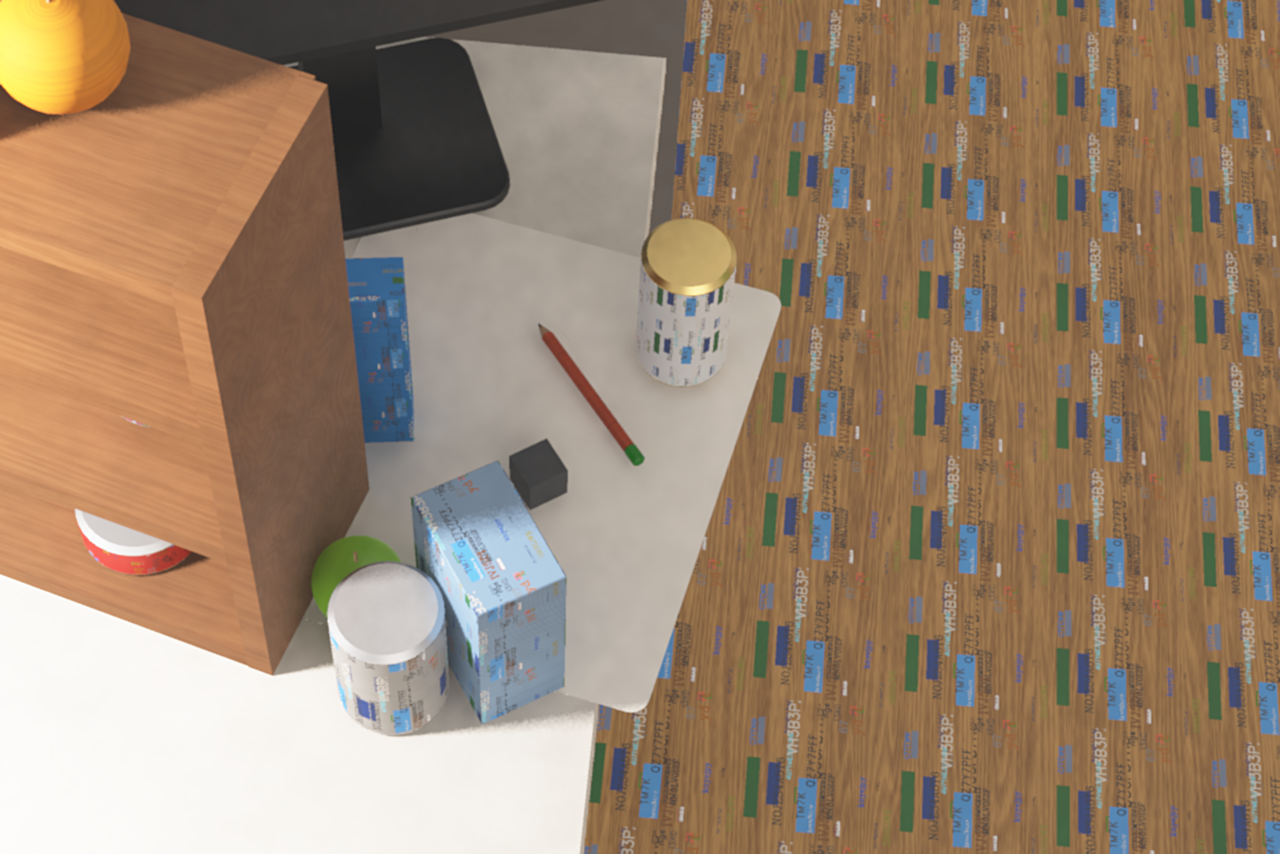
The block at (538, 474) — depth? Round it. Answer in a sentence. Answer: The block at (538, 474) lies at roughly 1.8 m from the camera.
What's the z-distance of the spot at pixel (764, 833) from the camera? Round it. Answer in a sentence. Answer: The distance from the camera to the spot at pixel (764, 833) comes out to 2.7 m.
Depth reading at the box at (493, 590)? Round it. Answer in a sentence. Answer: The camera sees the box at (493, 590) at a depth of 1.6 m.
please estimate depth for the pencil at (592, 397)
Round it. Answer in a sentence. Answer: From the viewpoint of this photo, the pencil at (592, 397) is 1.9 m away.
